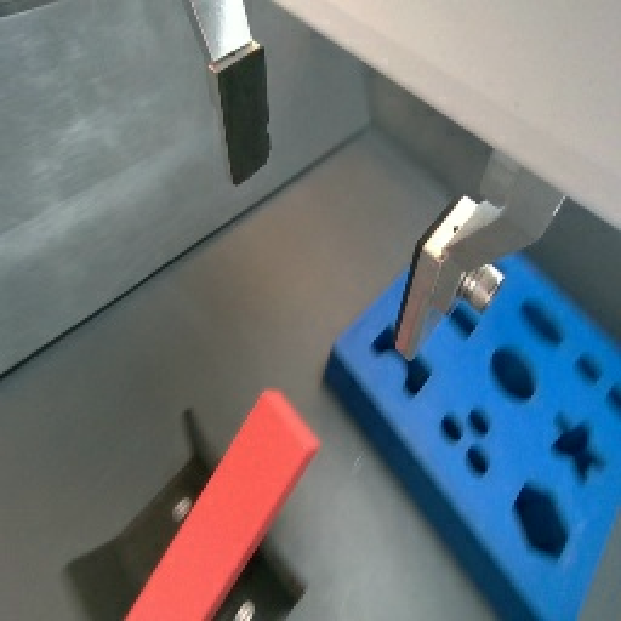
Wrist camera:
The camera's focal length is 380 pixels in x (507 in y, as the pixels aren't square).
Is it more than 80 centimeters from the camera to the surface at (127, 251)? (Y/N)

N

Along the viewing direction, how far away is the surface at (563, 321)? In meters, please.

0.385

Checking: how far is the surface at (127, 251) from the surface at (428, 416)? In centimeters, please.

31.0

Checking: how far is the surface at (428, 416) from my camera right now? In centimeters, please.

31.7

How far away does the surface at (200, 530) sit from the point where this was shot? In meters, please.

0.237

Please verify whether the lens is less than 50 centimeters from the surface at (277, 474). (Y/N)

Y

